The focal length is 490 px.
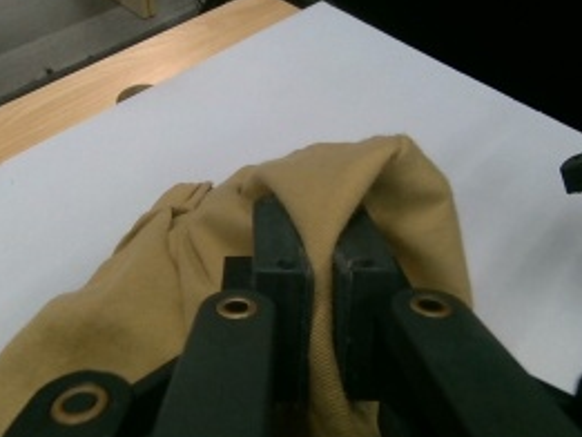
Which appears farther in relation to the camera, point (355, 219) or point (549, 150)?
point (549, 150)

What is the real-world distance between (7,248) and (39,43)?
144.1cm

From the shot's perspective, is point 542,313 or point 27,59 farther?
point 27,59

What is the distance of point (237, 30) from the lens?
55.5 cm

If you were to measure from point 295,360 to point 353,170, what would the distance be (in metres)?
0.040

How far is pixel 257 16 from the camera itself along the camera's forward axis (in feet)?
1.891

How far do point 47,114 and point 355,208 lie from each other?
43.4 centimetres

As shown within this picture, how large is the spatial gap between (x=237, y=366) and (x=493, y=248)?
1.124 feet

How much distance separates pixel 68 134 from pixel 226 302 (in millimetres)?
384

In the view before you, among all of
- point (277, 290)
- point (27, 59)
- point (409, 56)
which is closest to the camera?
point (277, 290)

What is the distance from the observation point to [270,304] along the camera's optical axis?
73 mm

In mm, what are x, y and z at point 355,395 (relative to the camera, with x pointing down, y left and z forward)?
(30, -11, 84)

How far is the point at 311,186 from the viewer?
0.101m

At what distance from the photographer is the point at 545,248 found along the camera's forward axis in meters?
0.371

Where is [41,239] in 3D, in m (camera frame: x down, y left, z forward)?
(0.015, 0.179, 0.335)

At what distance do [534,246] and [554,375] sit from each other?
0.099m

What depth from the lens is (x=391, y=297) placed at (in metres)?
0.077

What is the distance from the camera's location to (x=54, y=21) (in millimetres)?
1572

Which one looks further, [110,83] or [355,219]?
[110,83]

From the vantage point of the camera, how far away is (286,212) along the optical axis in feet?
0.339

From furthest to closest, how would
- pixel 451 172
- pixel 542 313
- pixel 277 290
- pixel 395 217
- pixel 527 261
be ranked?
pixel 451 172, pixel 527 261, pixel 542 313, pixel 395 217, pixel 277 290

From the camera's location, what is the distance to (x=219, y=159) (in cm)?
39.8

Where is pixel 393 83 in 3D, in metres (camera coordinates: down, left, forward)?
(-0.133, -0.100, 0.482)
